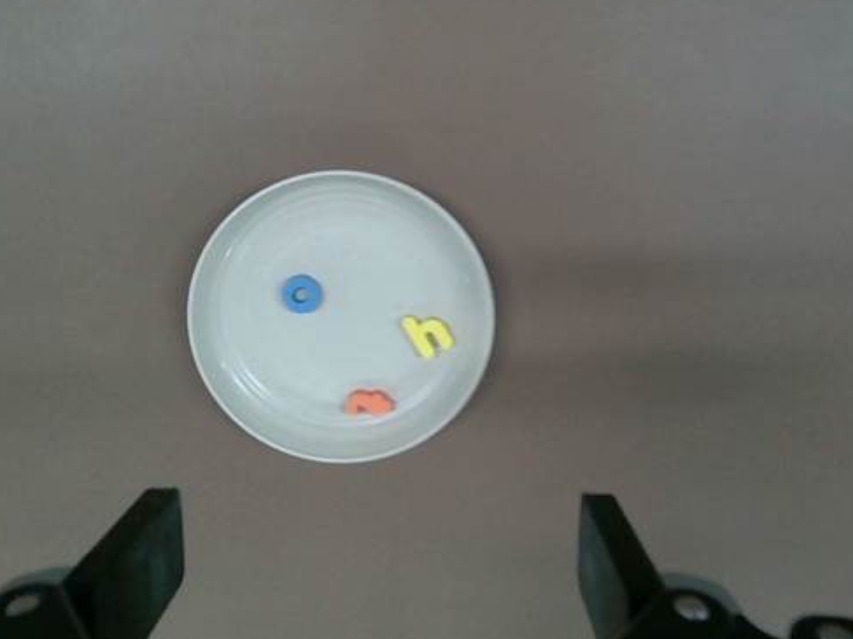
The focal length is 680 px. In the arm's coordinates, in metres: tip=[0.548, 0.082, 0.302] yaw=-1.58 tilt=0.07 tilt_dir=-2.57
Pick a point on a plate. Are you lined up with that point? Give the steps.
Plate: at (340, 310)
Spot straight below the gripper: (392, 272)
Offset right in the image ≈ -0.036 m
Offset up in the image ≈ -0.025 m
Image right, in the arm's axes = (cos(yaw), sin(yaw)) = (cos(-1.58), sin(-1.58)) = (-0.009, -1.000)
Image up, in the arm's axes = (-sin(yaw), cos(yaw)) = (1.000, -0.009)
Move = offset right · image right + offset up · image up = -0.036 · (-0.009, -1.000) + (-0.025) · (1.000, -0.009) = (-0.025, 0.036) m
Target = tip + move = (0.548, 0.082) + (-0.025, 0.036) = (0.523, 0.118) m
Distance to move = √((-0.025)² + 0.036²) = 0.044 m
Lined up (within 0.02 m)? 0.044 ≥ 0.02, so no
